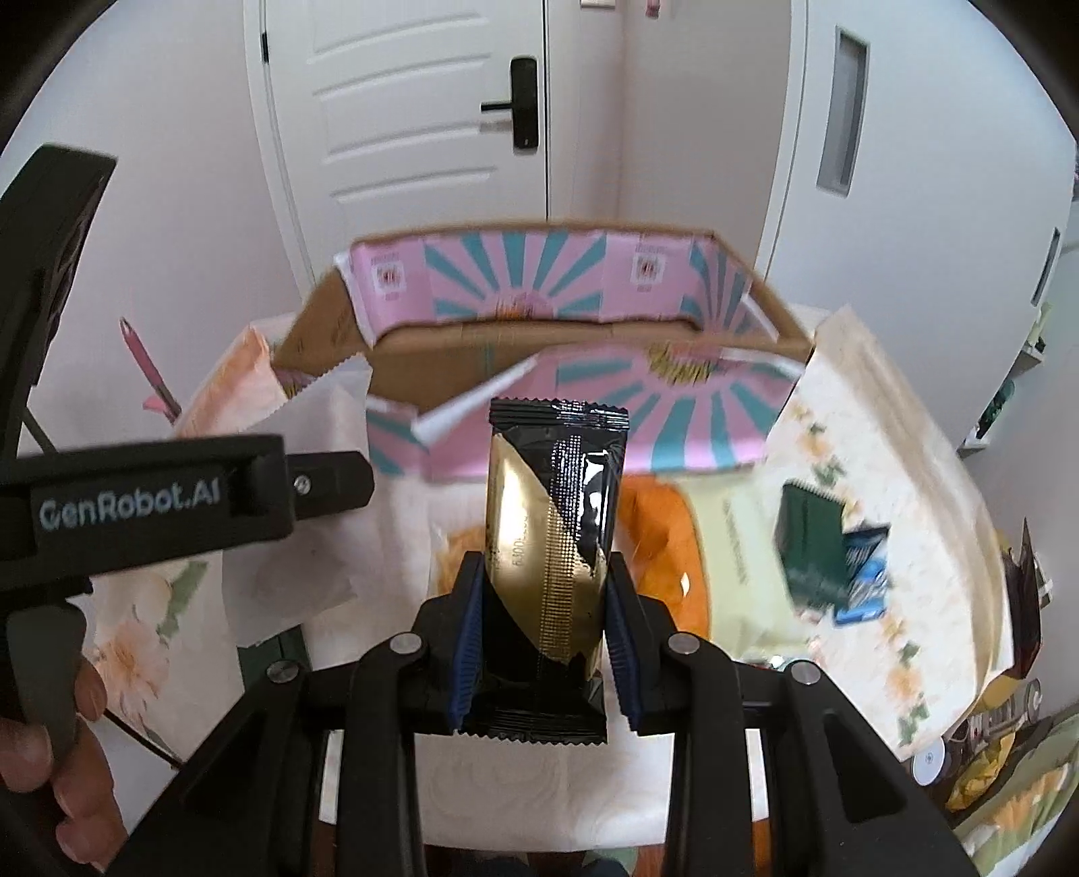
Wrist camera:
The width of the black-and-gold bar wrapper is 31 mm.
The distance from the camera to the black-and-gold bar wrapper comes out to 109 mm.
